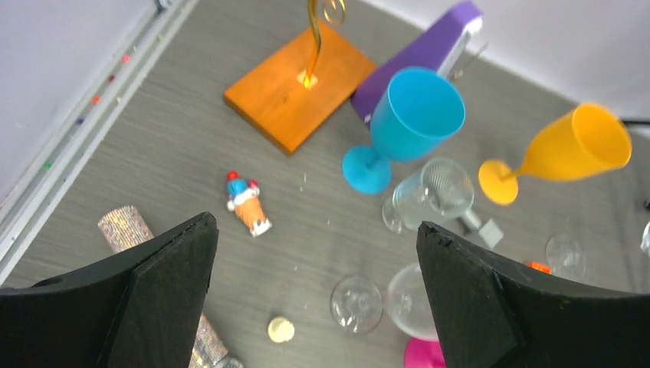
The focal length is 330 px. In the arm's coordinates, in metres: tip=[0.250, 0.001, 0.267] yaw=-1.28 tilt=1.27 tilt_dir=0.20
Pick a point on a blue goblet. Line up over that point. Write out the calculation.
Blue goblet: pixel (418, 116)
Where the gripper would land: (262, 283)
Offset right in the picture ~ 0.156 m
Offset up in the picture ~ 0.178 m
Picture right, in the arm's axes = (cos(yaw), sin(yaw)) = (cos(-1.28), sin(-1.28)) = (0.287, -0.958)
Picture up, in the arm's axes = (-sin(yaw), cos(yaw)) = (0.958, 0.287)
Move = offset right * picture right + offset up * picture up = 0.156 * (0.287, -0.958) + 0.178 * (0.958, 0.287) = (0.215, -0.098) m
New position = tip + move = (0.250, 0.001) + (0.215, -0.098) = (0.465, -0.097) m
Distance to move = sqrt(0.215**2 + (-0.098)**2) = 0.236 m
Already lined up (within 0.02 m)? 0.236 >= 0.02, so no
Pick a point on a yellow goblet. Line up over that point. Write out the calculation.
Yellow goblet: pixel (581, 147)
Where the gripper would land: (262, 283)
Offset right in the picture ~ 0.328 m
Offset up in the picture ~ 0.137 m
Picture right, in the arm's axes = (cos(yaw), sin(yaw)) = (cos(-1.28), sin(-1.28)) = (0.287, -0.958)
Picture up, in the arm's axes = (-sin(yaw), cos(yaw)) = (0.958, 0.287)
Move = offset right * picture right + offset up * picture up = 0.328 * (0.287, -0.958) + 0.137 * (0.958, 0.287) = (0.225, -0.275) m
New position = tip + move = (0.250, 0.001) + (0.225, -0.275) = (0.475, -0.274) m
Distance to move = sqrt(0.225**2 + (-0.275)**2) = 0.355 m
Already lined up (within 0.02 m)? 0.355 >= 0.02, so no
